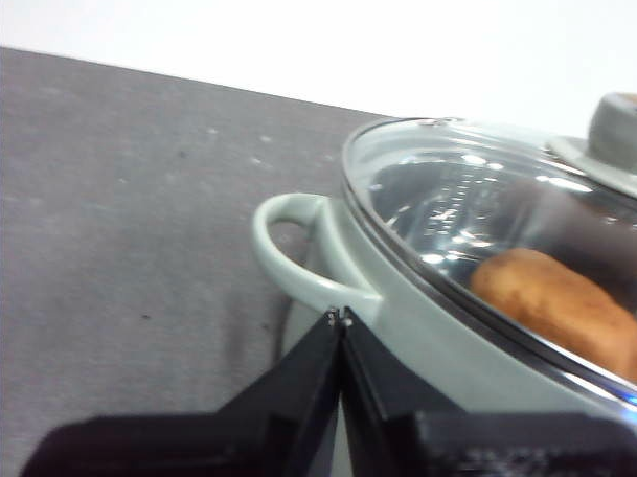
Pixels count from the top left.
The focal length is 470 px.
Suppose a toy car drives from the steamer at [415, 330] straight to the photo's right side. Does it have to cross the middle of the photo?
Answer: No
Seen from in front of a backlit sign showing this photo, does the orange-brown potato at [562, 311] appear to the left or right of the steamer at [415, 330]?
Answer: Right
